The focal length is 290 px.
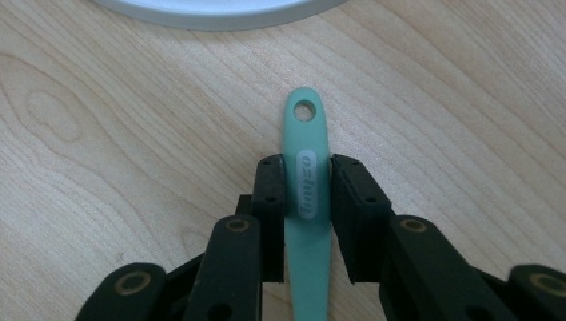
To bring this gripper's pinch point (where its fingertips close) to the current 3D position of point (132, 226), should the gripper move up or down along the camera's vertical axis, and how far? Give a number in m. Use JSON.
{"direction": "down", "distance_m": 0.019}

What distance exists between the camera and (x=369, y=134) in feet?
0.365

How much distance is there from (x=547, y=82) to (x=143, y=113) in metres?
0.155

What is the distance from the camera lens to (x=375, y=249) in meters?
0.074

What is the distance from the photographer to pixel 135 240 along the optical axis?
0.112m

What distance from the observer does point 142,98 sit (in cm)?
11.0

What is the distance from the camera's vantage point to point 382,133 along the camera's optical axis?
0.111m

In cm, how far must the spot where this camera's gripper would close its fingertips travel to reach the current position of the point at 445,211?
5.6

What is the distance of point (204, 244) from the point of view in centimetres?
11.2

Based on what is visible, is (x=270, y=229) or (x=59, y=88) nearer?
(x=270, y=229)

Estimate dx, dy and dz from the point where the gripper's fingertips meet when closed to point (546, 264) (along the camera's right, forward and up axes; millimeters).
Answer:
(95, 2, -34)

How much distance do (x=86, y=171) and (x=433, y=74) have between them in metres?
0.138

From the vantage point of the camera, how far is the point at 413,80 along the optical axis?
11.0 centimetres

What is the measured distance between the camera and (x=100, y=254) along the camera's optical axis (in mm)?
112

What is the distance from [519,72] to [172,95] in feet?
0.437

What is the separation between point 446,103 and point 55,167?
0.152m

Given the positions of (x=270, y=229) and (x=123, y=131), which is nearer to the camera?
(x=270, y=229)

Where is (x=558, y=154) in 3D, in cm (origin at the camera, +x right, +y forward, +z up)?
(10.7, 11.2, 0.2)

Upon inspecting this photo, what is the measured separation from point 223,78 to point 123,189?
5.7 centimetres

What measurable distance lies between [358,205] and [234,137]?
2.28 inches

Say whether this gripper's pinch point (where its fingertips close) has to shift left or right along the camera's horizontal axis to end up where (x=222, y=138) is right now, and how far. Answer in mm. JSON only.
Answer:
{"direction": "left", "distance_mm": 32}

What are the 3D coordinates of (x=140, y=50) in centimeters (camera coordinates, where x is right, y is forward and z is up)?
(-5.4, 10.9, 4.2)

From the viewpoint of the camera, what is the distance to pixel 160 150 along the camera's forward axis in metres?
0.111

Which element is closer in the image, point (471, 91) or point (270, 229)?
point (270, 229)

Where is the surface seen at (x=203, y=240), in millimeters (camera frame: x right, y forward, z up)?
(-31, 112, -31)
